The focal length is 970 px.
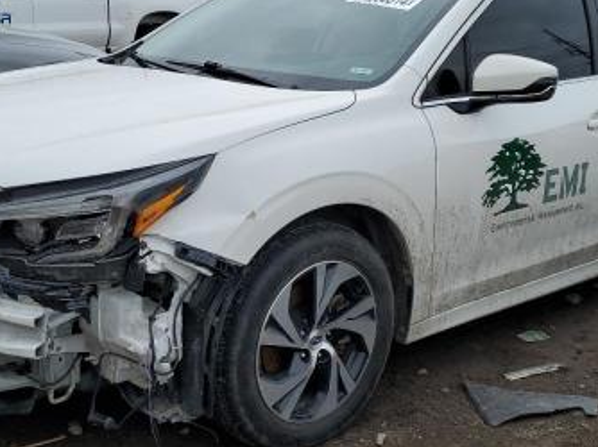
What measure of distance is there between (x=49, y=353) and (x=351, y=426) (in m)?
1.22

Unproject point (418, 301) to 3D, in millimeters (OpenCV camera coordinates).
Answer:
(446, 291, 3656)

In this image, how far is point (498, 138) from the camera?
148 inches

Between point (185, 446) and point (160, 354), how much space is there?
647mm

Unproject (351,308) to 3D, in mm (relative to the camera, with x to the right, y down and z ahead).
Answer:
(182, 293, 3364)

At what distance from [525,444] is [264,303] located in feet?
3.93

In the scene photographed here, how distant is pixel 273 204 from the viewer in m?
3.00

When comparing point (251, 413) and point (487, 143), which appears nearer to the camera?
point (251, 413)

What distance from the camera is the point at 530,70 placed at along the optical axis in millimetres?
3576

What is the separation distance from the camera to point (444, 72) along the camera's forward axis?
368cm

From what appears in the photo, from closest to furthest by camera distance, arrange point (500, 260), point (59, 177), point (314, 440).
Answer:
point (59, 177), point (314, 440), point (500, 260)

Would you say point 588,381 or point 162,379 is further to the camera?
point 588,381

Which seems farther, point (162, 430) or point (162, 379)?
point (162, 430)

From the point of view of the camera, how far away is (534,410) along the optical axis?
378 centimetres

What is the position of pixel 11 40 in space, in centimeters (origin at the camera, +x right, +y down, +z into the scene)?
(-222, -142, 747)

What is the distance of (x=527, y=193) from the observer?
393cm

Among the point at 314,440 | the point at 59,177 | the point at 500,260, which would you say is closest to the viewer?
the point at 59,177

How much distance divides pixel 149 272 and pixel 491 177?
154 centimetres

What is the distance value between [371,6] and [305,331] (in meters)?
1.48

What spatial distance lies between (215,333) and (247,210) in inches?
15.3

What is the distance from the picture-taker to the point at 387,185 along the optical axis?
11.0ft

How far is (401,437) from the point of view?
3.53 meters

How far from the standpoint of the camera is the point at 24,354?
2788mm
